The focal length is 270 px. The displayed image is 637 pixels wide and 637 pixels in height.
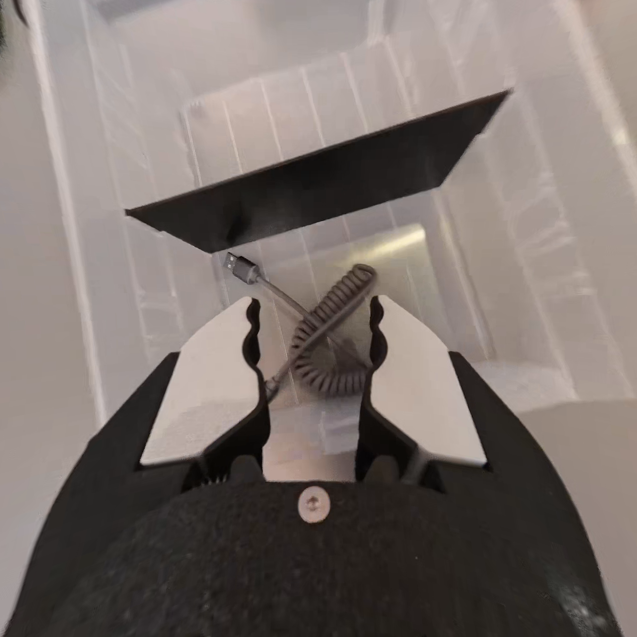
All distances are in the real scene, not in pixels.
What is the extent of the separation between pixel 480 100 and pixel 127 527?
191 mm

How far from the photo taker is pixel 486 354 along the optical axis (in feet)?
0.612

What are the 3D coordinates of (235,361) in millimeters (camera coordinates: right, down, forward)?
(-27, 14, 86)

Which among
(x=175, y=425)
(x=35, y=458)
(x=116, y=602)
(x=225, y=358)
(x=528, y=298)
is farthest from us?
(x=35, y=458)

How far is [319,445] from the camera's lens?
14.6 centimetres

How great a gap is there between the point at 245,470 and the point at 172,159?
22.4 cm

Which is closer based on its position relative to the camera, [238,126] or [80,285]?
[80,285]

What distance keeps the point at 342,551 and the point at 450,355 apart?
0.066 m

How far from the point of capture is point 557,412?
0.591ft

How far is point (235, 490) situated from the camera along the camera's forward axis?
51 millimetres

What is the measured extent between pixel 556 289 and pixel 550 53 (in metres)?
0.096

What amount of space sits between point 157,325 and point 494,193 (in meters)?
0.199

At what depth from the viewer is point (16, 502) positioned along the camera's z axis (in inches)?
8.61

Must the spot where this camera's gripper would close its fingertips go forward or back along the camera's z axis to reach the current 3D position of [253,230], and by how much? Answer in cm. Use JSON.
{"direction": "forward", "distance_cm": 4.8}

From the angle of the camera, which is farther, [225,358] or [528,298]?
[528,298]

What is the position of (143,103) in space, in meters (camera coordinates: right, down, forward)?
(-0.119, -0.146, 0.181)

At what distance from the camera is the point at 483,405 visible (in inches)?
2.84

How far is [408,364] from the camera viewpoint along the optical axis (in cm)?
8.5

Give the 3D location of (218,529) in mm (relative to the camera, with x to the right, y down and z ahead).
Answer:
(-17, 36, 46)

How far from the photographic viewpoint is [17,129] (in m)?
0.241

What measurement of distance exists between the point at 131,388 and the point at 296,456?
89mm

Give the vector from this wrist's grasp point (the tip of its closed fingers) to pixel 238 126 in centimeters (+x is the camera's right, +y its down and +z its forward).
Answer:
(-6.4, -14.6, 7.5)

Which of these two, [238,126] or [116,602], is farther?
[238,126]

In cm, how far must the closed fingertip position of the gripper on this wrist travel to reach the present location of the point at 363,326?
6.6

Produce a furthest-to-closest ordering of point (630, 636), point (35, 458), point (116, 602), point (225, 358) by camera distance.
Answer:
point (35, 458)
point (630, 636)
point (225, 358)
point (116, 602)

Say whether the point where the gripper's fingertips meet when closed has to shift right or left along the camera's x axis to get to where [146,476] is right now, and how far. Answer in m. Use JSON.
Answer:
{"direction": "left", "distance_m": 0.035}

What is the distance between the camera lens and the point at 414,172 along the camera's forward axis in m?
0.169
